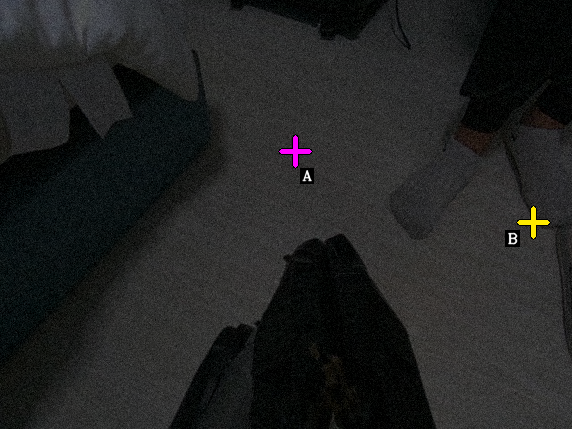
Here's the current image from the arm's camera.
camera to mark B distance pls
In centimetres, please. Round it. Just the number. 63
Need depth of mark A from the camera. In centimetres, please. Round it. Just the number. 73
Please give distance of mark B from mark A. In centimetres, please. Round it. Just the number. 45
